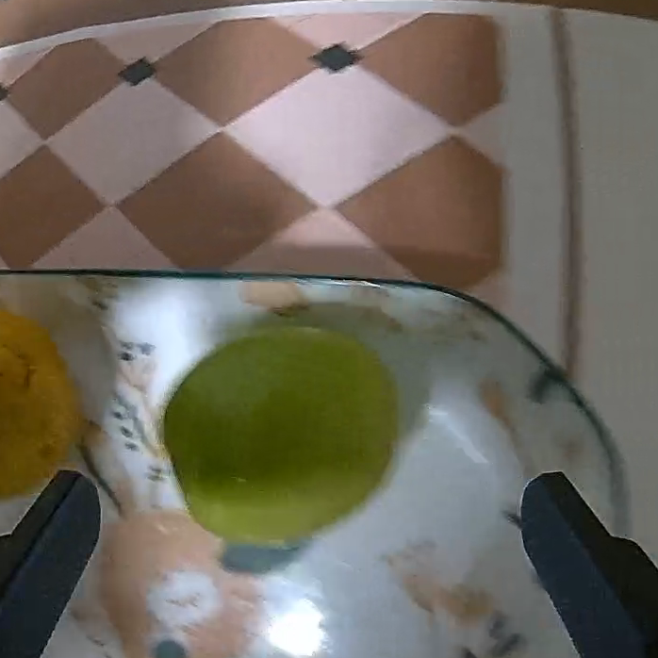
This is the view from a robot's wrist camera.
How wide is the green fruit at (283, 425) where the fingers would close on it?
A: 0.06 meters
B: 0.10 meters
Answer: A: 0.06 meters
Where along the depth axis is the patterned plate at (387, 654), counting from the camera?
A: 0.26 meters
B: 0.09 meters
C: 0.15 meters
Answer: C: 0.15 meters
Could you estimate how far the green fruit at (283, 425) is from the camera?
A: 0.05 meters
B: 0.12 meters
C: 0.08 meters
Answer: B: 0.12 meters
